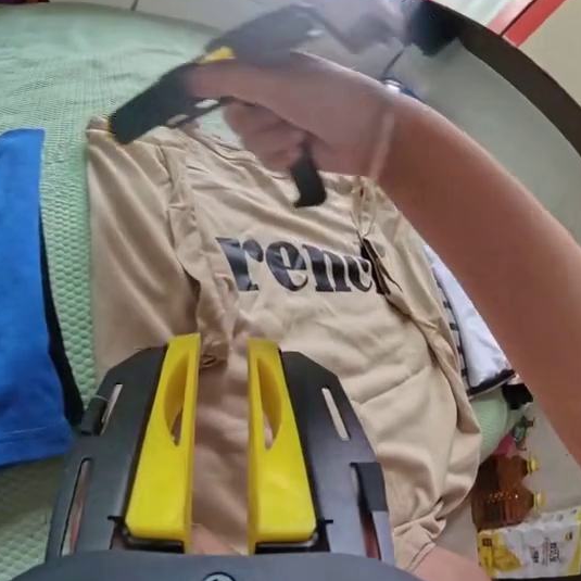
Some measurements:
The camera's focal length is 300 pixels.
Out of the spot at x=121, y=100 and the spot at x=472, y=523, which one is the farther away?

spot at x=472, y=523

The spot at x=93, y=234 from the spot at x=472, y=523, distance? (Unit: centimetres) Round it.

264

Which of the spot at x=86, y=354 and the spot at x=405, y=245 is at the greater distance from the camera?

spot at x=405, y=245

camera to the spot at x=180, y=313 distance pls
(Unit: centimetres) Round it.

35

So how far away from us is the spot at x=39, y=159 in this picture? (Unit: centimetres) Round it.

32

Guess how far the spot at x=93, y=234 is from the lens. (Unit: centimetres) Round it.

32

